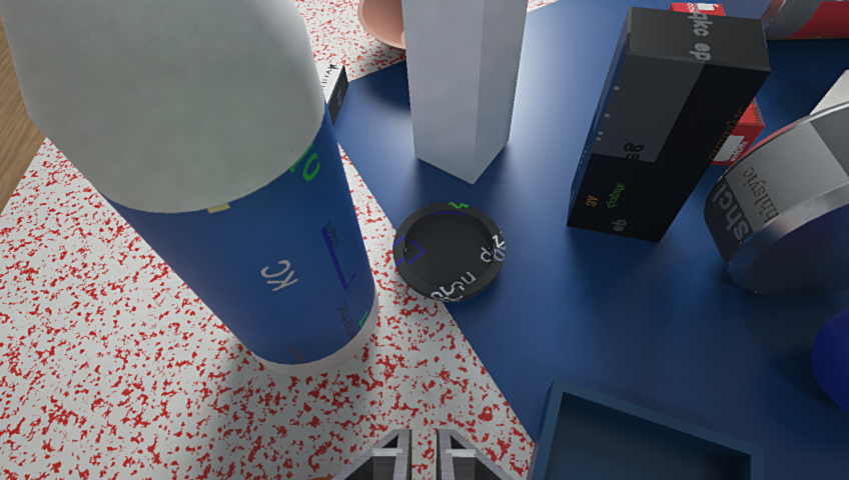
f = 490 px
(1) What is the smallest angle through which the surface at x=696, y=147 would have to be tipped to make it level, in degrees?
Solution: 90 degrees
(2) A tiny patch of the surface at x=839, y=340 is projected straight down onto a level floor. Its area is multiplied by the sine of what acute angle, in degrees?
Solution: 21 degrees
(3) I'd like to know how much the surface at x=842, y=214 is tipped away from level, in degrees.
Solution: 90 degrees
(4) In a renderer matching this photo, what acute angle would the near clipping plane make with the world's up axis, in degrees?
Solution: 57 degrees
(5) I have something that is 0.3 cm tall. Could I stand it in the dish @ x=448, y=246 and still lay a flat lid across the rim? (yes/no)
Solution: yes
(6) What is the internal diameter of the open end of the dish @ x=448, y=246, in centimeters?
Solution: 4.1 cm
